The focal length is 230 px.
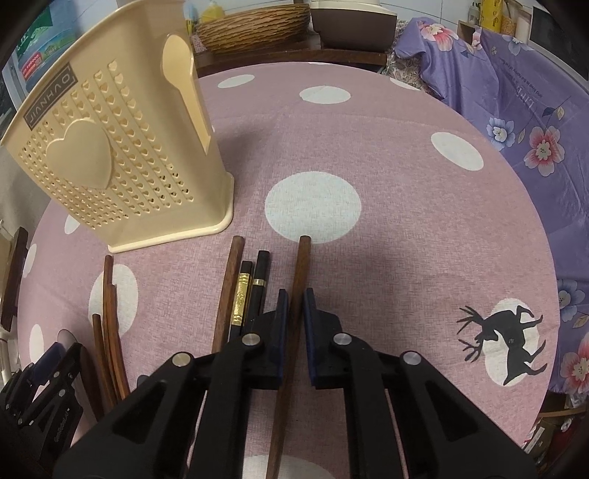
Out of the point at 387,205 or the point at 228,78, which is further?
the point at 228,78

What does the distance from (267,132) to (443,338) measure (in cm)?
24.1

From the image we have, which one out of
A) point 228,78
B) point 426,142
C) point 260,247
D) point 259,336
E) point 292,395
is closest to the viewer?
point 259,336

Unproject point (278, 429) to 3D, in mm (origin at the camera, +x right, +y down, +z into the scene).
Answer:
(-9, 104, 90)

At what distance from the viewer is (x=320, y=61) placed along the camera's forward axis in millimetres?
469

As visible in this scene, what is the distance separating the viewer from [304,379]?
10.5 cm

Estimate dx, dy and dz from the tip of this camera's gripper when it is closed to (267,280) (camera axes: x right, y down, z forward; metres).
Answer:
(-0.018, -0.011, 0.008)

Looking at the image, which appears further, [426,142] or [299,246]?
[426,142]

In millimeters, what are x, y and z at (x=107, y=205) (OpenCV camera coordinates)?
(-131, -23, 117)

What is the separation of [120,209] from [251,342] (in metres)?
0.13

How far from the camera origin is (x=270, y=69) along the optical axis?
354 millimetres

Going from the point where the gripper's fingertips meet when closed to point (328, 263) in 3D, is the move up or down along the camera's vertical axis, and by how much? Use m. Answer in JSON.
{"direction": "up", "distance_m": 0.021}

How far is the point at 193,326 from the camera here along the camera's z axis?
12.5cm

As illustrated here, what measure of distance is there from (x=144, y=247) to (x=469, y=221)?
0.27 metres

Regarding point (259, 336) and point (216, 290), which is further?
point (216, 290)

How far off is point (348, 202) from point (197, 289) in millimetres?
124

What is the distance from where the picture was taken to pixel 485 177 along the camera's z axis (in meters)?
0.17

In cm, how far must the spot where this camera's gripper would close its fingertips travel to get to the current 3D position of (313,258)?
3.0

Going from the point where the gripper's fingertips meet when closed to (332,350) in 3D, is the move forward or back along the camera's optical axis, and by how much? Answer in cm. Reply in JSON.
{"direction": "back", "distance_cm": 5.6}

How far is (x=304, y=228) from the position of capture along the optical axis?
0.508 ft

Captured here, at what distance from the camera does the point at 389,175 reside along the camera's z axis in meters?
0.17

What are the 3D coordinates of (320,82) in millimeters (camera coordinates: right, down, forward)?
(40, -243, 292)

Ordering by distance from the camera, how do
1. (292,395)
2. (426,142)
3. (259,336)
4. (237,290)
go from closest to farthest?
(259,336)
(292,395)
(237,290)
(426,142)

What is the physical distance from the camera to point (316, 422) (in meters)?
0.09

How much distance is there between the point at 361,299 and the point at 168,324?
0.12 metres

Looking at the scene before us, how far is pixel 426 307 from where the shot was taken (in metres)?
0.12
